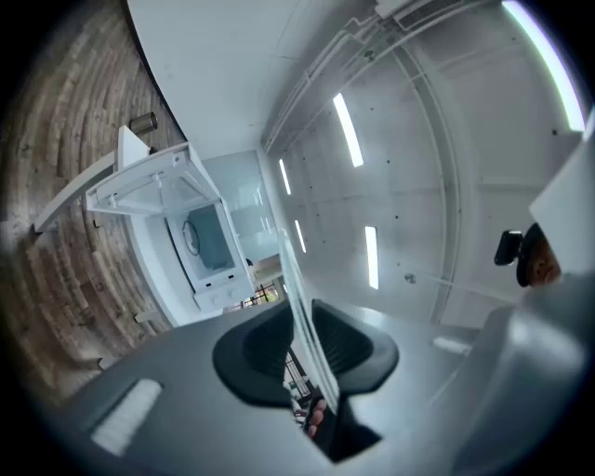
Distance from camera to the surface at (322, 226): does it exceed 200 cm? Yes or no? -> Yes
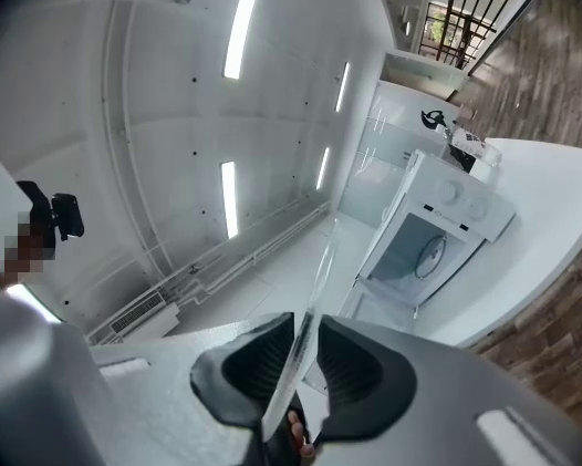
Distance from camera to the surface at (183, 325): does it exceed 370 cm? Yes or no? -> No
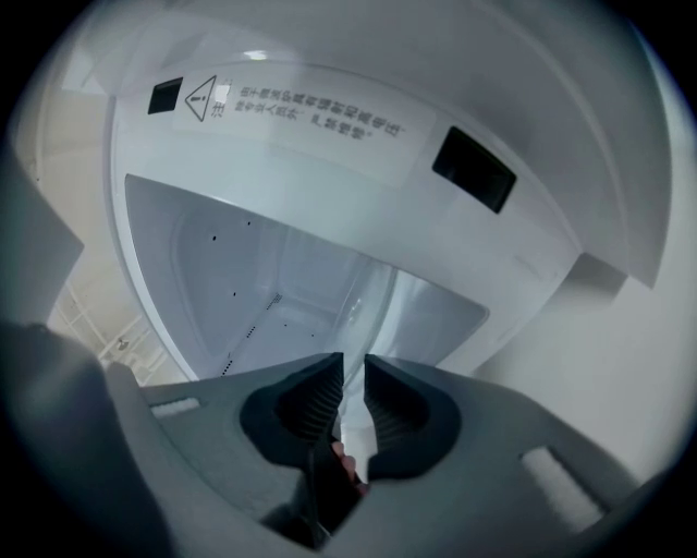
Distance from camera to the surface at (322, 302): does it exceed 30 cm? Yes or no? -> Yes
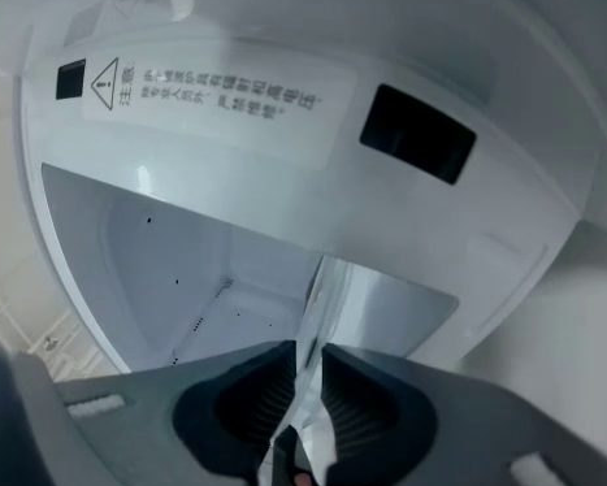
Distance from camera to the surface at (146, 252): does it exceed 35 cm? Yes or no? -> No
